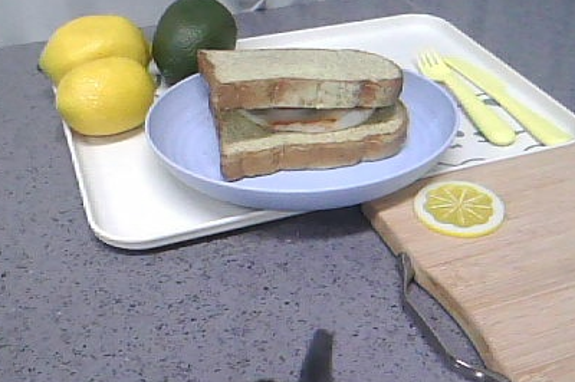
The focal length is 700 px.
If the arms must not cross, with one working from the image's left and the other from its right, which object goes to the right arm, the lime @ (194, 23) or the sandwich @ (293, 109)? the sandwich
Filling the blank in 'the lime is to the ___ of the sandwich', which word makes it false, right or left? right
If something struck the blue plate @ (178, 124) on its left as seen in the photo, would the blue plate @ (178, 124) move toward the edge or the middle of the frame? the middle
